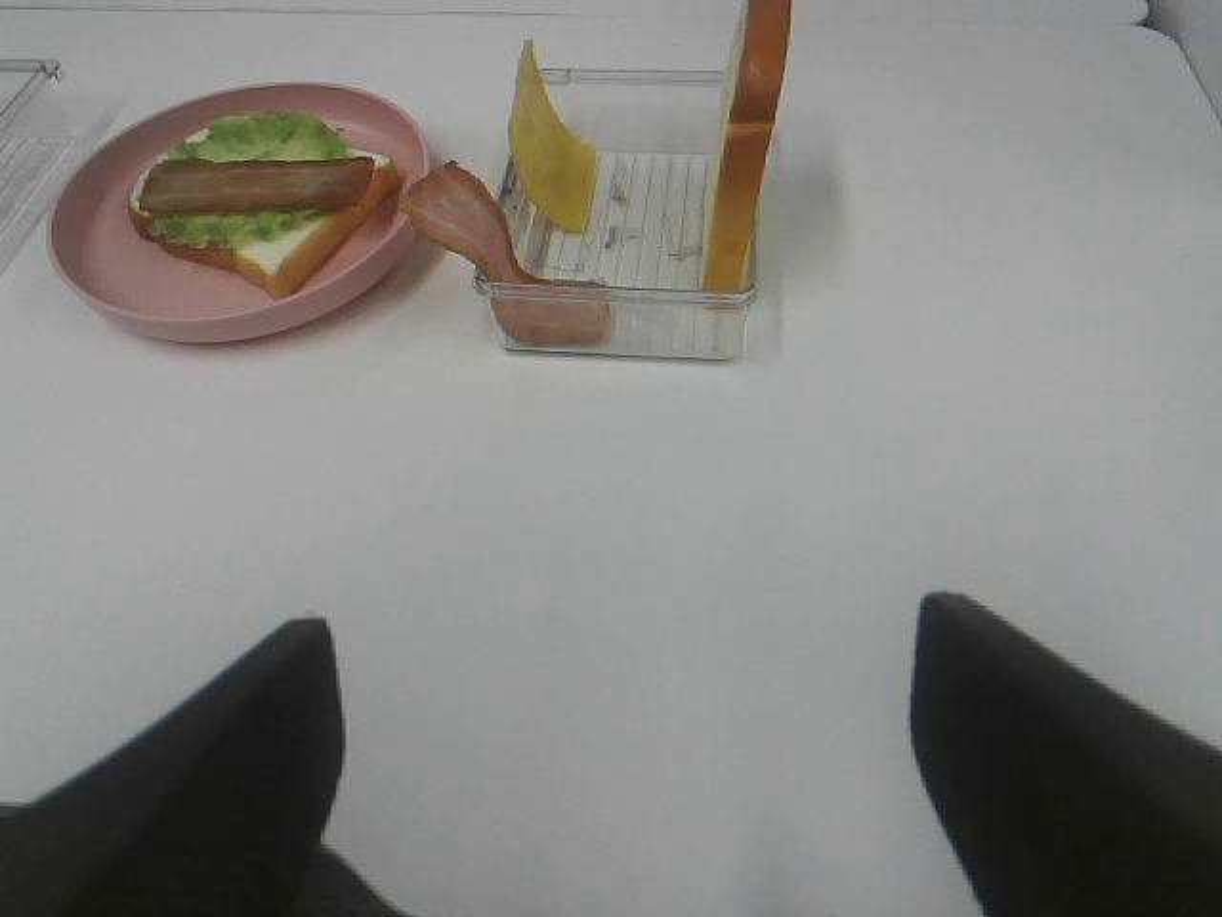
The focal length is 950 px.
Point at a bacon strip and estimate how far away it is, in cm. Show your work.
Position in the image: (180, 186)
Edges: (143, 186), (367, 183)
Size in pixels = sqrt((367 - 143)^2 + (186 - 183)^2) = 224 px
Actual size ≈ 12.5 cm
Distance from the camera = focal length * actual size / size in pixels = 950 * 12.5 / 224 = 53.0 cm
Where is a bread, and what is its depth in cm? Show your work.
Position in the image: (760, 39)
Edges: (720, 139), (767, 148)
Size in pixels = sqrt((767 - 720)^2 + (148 - 139)^2) = 48 px
Actual size ≈ 2.1 cm
Distance from the camera = focal length * actual size / size in pixels = 950 * 2.1 / 48 = 41.6 cm
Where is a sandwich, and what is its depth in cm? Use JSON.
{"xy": [260, 191], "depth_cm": 51.9}
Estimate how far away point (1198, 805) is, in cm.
7.2
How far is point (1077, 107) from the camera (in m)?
0.59
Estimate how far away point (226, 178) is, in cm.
52.9
